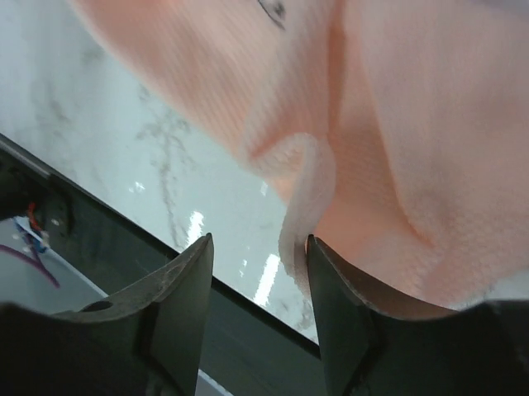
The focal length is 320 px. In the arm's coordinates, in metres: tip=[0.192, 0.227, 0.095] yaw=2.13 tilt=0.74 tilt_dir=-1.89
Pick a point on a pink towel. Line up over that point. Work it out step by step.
Pink towel: at (378, 110)
Where the gripper would land: (278, 229)
Offset right in the picture ≈ 0.031 m
Offset up in the picture ≈ 0.056 m
Picture right, in the arm's axes = (cos(yaw), sin(yaw)) = (cos(2.13), sin(2.13)) = (-0.531, 0.848)
Picture up, in the arm's axes = (-sin(yaw), cos(yaw)) = (-0.848, -0.531)
Move = offset right × picture right + offset up × picture up = 0.031 × (-0.531, 0.848) + 0.056 × (-0.848, -0.531) = (-0.064, -0.003) m
Goal = tip + move = (0.192, 0.227) + (-0.064, -0.003) = (0.128, 0.224) m
Length of the move = √((-0.064)² + (-0.003)²) = 0.064 m
Lined up before moving (within 0.02 m)? 0.064 ≥ 0.02, so no
